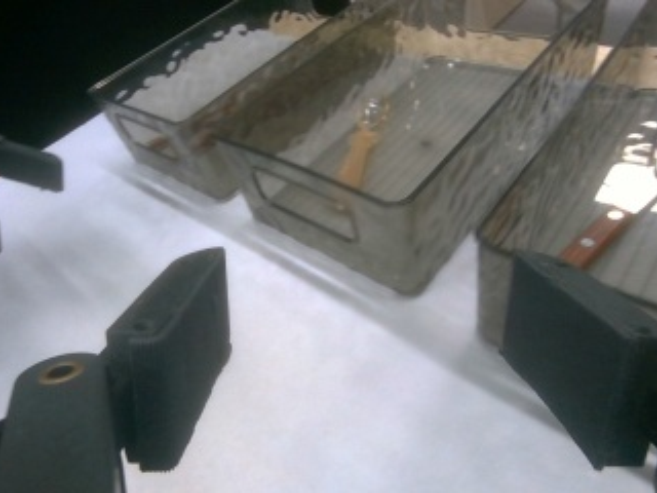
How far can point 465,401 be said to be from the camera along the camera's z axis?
215 mm

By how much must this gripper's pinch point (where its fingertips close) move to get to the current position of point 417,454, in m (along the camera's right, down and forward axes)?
(0.033, 0.089, 0.091)

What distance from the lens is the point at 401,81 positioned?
16.50 inches

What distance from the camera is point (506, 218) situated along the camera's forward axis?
20.2 centimetres

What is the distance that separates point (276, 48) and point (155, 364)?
0.53 meters

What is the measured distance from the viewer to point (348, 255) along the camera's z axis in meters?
0.27

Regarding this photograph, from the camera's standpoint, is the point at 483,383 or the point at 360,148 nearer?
the point at 483,383

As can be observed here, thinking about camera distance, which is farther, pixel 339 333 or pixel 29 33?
pixel 29 33

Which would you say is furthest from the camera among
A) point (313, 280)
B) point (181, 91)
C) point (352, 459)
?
point (181, 91)

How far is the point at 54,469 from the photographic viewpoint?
46mm

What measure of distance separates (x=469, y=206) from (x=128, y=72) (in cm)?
33.6

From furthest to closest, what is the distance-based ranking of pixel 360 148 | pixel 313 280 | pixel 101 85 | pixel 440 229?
pixel 101 85, pixel 360 148, pixel 313 280, pixel 440 229

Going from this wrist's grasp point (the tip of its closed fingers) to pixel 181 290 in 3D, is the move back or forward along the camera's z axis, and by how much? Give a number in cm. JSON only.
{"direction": "back", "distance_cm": 3.6}

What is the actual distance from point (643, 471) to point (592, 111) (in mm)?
190

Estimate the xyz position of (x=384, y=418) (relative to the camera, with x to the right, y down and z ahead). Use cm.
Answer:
(2.8, 8.4, 21.9)

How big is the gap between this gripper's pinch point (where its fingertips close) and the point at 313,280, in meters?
0.18

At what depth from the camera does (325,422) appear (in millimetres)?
224

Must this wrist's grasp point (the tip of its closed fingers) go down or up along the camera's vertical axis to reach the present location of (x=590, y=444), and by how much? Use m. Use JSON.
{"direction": "down", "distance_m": 0.027}

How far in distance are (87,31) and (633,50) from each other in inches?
23.76

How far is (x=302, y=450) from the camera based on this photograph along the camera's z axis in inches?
8.52

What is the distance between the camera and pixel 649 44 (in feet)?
1.07

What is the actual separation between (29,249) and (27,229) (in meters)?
0.03

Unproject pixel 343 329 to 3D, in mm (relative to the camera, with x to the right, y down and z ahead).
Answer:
(9, 48, 257)

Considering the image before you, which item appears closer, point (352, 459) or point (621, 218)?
point (352, 459)

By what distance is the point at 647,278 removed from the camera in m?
0.23

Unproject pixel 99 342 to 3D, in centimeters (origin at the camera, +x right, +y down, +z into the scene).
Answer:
(-15.1, 6.3, 29.2)
